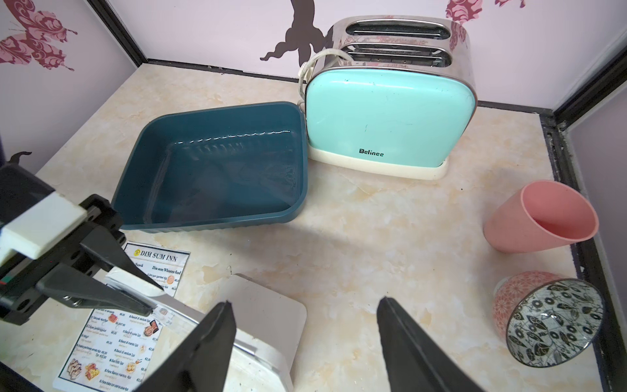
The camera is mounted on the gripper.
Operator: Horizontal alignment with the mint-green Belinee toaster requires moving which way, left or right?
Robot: right
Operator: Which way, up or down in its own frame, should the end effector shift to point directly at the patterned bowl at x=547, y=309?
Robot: down
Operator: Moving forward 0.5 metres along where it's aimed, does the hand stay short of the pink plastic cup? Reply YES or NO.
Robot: NO
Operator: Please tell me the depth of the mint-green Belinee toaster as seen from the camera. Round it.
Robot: about 0.32 metres
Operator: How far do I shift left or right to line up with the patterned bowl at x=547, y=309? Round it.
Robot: 0.33 metres to the right
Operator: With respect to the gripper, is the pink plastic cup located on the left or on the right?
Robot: right
